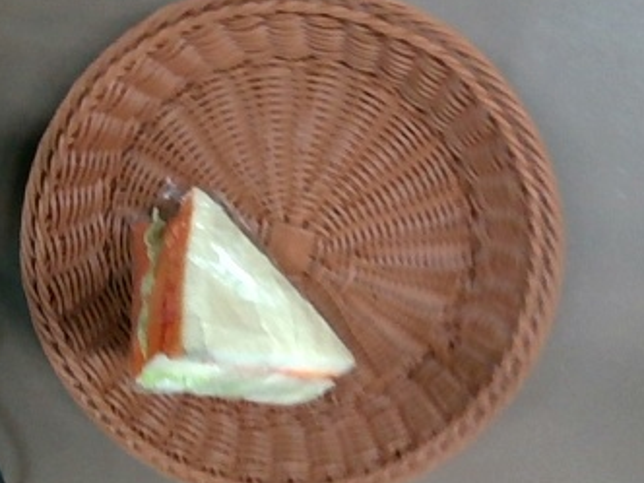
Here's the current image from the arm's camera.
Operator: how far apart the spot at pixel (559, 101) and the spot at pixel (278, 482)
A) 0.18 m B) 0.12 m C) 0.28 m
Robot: C
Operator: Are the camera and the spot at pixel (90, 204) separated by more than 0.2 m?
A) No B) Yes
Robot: B
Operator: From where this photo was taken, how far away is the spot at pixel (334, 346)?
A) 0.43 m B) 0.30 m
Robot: A
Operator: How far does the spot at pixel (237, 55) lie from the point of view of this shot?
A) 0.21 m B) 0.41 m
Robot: B
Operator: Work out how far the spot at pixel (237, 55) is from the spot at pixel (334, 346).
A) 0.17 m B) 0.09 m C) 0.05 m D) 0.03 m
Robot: A
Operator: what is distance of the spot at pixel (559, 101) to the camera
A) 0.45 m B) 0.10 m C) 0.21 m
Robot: A
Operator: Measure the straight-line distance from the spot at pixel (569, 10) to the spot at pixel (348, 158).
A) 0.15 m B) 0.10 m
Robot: A
